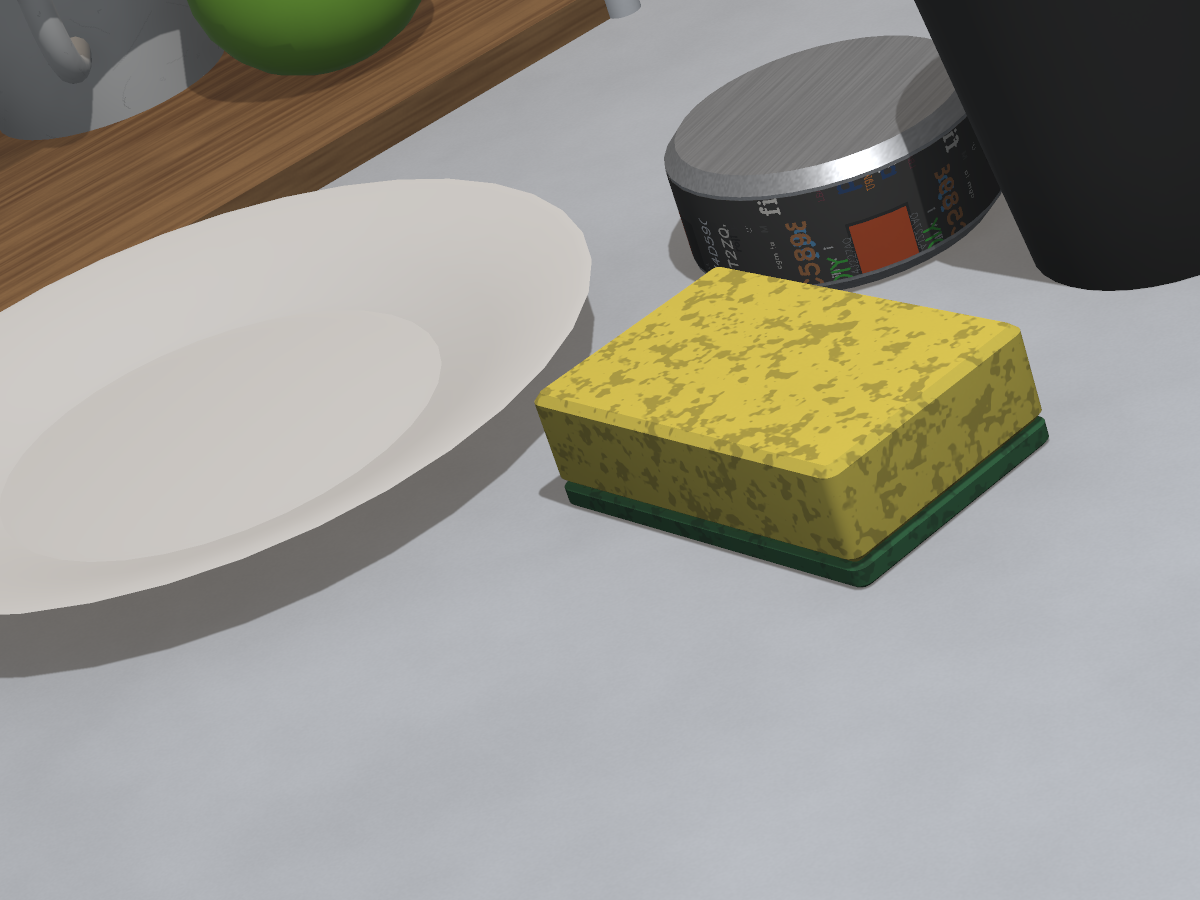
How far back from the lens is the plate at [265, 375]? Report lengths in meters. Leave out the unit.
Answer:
0.851
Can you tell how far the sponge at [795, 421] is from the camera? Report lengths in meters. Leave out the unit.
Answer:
0.683
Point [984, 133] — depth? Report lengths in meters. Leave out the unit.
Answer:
0.751
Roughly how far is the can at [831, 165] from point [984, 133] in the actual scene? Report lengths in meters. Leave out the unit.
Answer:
0.047
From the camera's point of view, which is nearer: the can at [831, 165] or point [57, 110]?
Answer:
can at [831, 165]
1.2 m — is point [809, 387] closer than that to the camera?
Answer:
yes
